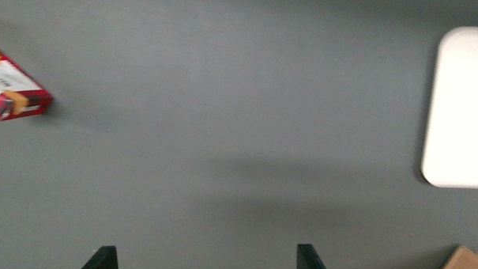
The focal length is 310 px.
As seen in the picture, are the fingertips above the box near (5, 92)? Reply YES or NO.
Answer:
NO.
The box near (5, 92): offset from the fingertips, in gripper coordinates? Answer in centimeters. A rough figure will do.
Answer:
It's 31 cm left, 9 cm up and 30 cm forward.
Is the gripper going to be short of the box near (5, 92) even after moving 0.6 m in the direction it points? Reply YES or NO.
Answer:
NO
